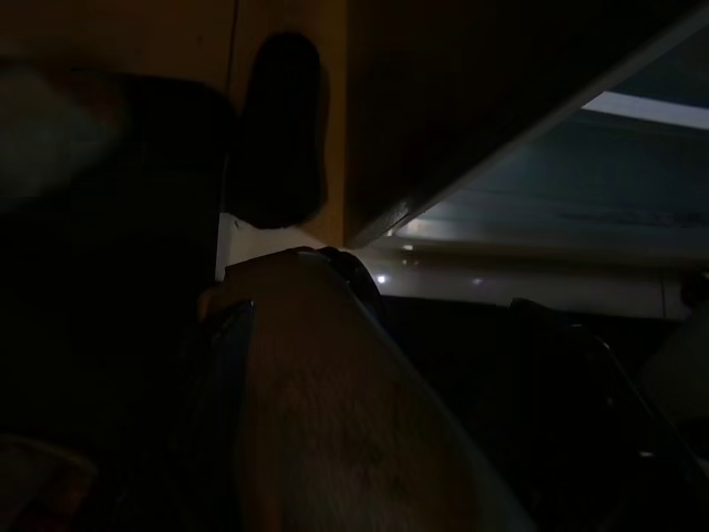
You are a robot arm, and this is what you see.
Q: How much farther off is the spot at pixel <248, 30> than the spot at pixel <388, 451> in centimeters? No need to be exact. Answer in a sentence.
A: It's 43 centimeters farther away.
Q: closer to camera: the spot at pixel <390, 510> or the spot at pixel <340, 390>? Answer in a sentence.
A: I'd say the spot at pixel <390, 510>.
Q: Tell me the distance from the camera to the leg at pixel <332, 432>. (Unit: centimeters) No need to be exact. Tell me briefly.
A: Close to 10 centimeters.
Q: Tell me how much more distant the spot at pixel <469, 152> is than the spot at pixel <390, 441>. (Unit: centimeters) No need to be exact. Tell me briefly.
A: 13 centimeters more distance.
